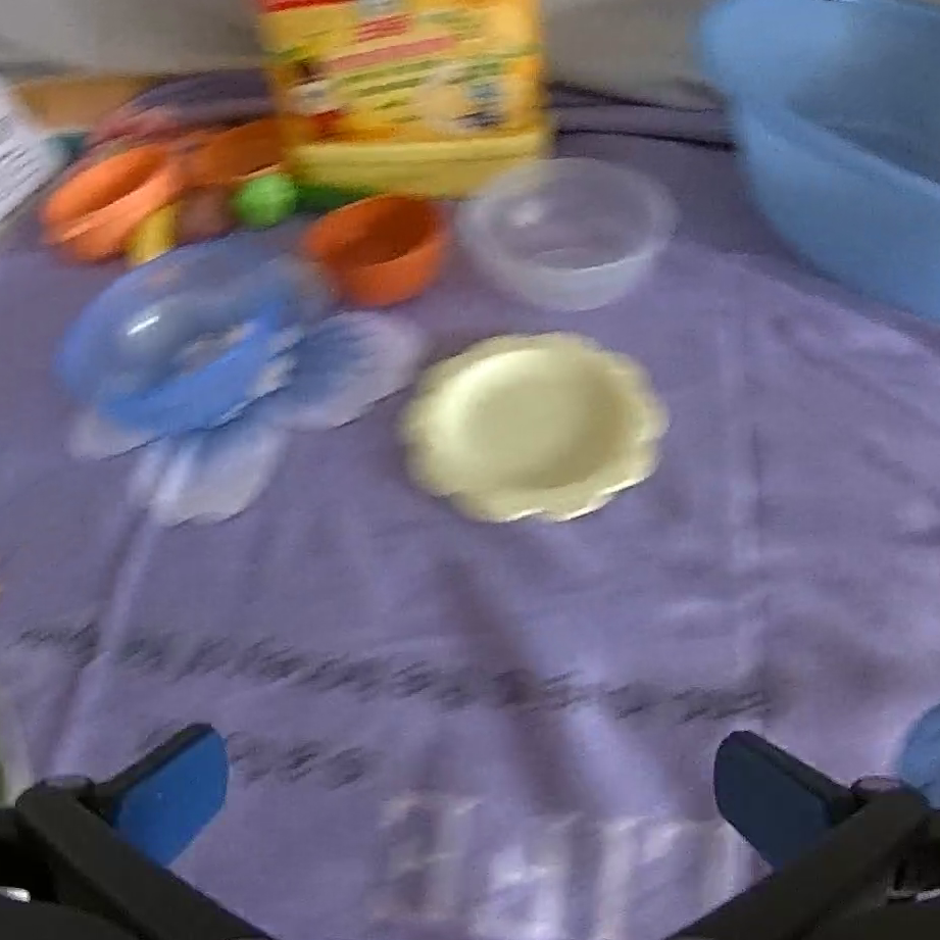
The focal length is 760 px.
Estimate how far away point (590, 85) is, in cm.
41.5
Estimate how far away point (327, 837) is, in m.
0.22
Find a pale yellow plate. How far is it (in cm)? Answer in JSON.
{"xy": [536, 426], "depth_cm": 30.0}
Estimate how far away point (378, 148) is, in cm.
37.7
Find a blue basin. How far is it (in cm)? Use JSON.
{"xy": [929, 150], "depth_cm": 38.8}
